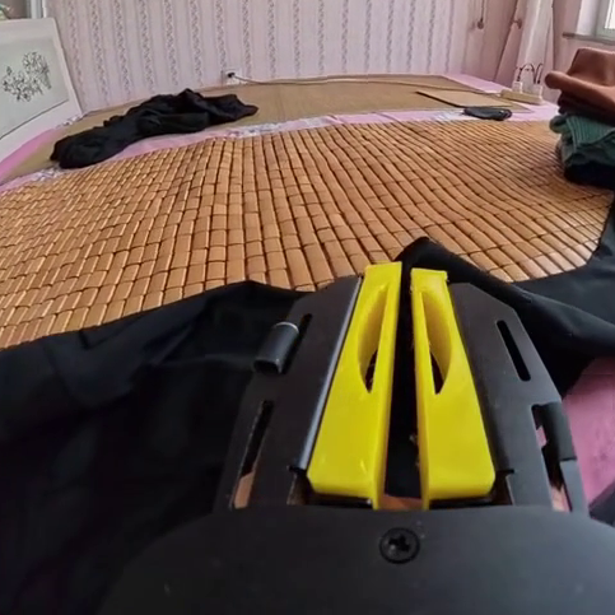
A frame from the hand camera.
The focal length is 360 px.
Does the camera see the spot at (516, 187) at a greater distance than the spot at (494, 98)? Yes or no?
No.
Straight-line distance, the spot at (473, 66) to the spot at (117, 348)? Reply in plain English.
Somewhere around 307 cm.
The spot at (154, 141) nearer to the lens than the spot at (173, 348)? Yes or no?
No.
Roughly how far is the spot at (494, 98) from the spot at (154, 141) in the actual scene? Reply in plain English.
I get 167 cm.
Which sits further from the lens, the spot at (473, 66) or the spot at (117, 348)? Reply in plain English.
The spot at (473, 66) is further away.
